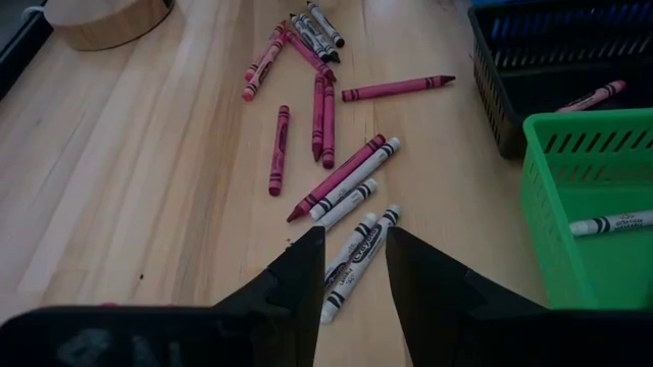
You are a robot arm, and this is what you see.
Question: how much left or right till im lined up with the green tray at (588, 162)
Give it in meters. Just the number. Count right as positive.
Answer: 0.138

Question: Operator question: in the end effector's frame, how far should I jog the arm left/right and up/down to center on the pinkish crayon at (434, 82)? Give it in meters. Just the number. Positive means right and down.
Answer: 0.074, -0.044

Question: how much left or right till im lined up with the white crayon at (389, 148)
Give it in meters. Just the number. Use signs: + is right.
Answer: 0.032

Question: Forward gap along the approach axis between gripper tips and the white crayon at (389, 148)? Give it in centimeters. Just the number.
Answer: 13.2

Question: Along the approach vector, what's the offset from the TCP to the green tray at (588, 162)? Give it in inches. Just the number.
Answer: 3.3

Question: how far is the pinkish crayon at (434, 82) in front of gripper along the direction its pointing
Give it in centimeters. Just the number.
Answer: 18.2

